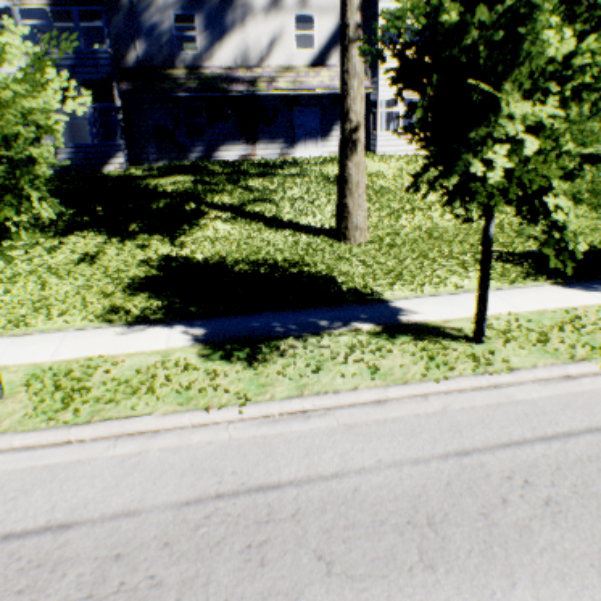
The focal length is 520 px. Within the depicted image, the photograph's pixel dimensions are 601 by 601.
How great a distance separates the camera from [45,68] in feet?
22.7

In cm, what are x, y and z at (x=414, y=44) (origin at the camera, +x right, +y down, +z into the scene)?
(143, -322, 623)

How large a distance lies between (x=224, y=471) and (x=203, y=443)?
0.59 m

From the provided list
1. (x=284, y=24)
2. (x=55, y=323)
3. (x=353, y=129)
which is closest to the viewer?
(x=55, y=323)

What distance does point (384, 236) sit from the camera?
44.2ft

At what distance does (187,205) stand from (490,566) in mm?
13273

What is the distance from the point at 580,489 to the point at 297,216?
1102cm

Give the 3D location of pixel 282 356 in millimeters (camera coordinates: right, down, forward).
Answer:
(-266, 839, 7986)

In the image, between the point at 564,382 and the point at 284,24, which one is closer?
the point at 564,382

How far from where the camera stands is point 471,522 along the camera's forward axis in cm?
495

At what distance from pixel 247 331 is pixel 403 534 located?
4769mm

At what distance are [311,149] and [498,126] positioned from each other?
18135mm

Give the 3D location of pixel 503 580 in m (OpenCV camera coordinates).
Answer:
(1.67, 2.28, 4.36)

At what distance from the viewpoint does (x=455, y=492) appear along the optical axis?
5.32 metres

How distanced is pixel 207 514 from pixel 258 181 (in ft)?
48.4

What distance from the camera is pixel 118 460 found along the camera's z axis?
6.02 meters

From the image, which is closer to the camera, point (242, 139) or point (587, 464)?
point (587, 464)

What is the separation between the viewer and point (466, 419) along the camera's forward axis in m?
6.49

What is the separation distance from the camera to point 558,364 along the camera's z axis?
24.5 feet

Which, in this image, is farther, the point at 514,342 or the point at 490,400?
the point at 514,342

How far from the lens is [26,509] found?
17.5 ft

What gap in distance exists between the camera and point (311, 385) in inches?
282

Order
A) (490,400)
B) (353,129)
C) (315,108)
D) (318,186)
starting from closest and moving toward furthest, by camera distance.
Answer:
1. (490,400)
2. (353,129)
3. (318,186)
4. (315,108)
